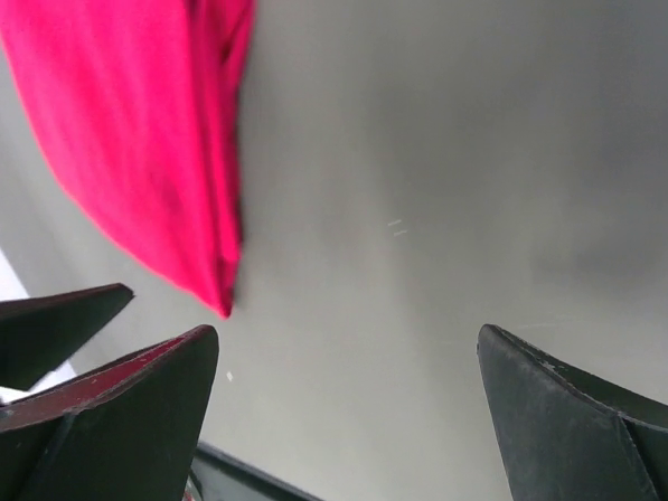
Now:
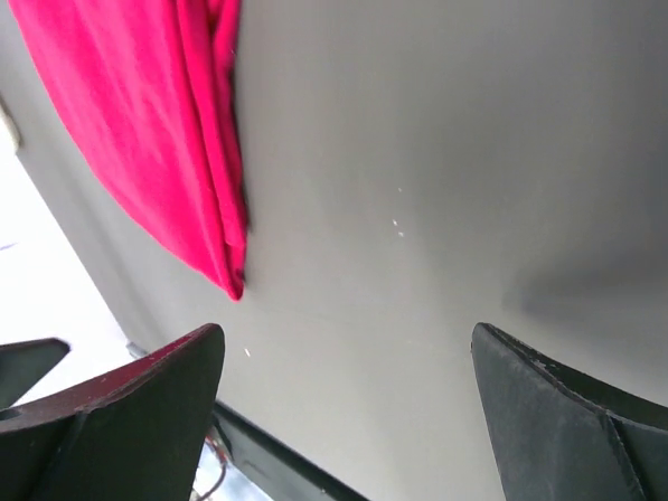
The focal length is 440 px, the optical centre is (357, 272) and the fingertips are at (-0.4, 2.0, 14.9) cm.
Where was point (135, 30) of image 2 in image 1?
[147, 53]
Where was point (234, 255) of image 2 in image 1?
[226, 271]
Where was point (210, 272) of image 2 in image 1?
[200, 289]
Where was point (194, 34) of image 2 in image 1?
[209, 55]
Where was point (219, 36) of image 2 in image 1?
[232, 59]
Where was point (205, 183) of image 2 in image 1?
[205, 200]
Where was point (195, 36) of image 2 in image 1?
[210, 57]
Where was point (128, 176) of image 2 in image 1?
[119, 196]
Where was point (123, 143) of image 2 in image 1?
[118, 167]
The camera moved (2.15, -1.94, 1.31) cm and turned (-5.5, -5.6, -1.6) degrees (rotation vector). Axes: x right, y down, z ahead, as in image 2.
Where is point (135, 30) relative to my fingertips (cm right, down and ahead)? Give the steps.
Match in image 1: (147, 53)
Lens distortion: small
Corrected for the turn = (147, 53) rotated by (5.5, 5.6, 1.6) degrees = (195, 3)
Parallax in x = 195 - 135 = 60 px
Pixels from centre = 195 - 357 = -162 px
Depth = (focal length × move right - pixels from centre × move ahead) / parallax = (440 × 2.15 - (-162) × 1.31) / 60 = (946 - (-212.22)) / 60 = 1158.22 / 60 = 19.3 cm
Right of the camera ≈ -9.9 cm
Down from the camera ≈ -10.8 cm
Offset = (right, down, depth) - fingertips = (-9.9, -10.8, 19.3) - (-0.4, 2.0, 14.9) = (-9.5, -12.8, 4.4) cm
Would closing now pinch that exact spot? no
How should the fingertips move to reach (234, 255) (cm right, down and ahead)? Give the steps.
Match in image 1: (226, 271)
Lens distortion: small
Corrected for the turn = (226, 271) rotated by (5.5, 5.6, 1.6) degrees = (272, 226)
Parallax in x = 272 - 234 = 38 px
Pixels from centre = 272 - 357 = -85 px
Depth = (focal length × move right - pixels from centre × move ahead) / parallax = (440 × 2.15 - (-85) × 1.31) / 38 = (946 - (-111.35)) / 38 = 1057.35 / 38 = 27.8 cm
Right of the camera = (x - centre x) × depth / focal length = (234 - 357) × 27.8 / 440 = -7.8 cm
Down from the camera = (y - centre y) × depth / focal length = (255 - 272) × 27.8 / 440 = -1.1 cm
Offset = (right, down, depth) - fingertips = (-7.8, -1.1, 27.8) - (-0.4, 2.0, 14.9) = (-7.4, -3.1, 12.9) cm
Would closing now pinch that exact spot? no
